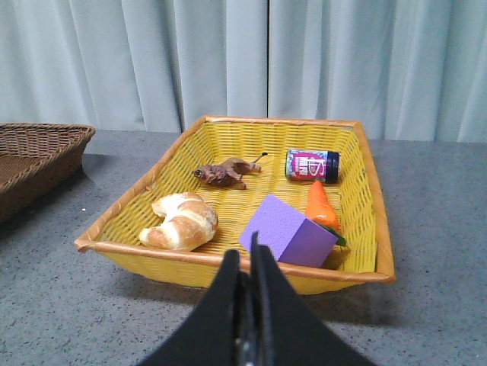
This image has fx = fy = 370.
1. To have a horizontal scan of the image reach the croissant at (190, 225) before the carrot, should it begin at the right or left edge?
Left
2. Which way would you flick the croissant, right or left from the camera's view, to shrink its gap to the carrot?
Right
